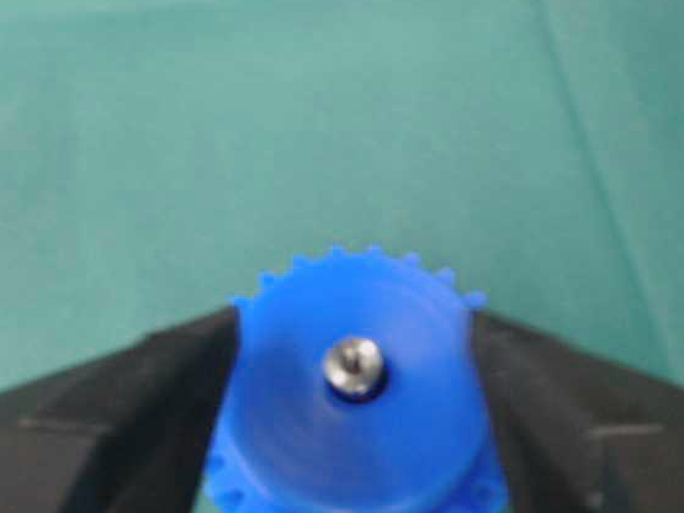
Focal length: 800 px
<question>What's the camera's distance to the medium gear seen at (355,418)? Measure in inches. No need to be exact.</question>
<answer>The depth is 7 inches.</answer>
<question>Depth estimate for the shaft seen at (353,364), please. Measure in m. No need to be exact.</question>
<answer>The shaft seen at (353,364) sits about 0.17 metres away.</answer>
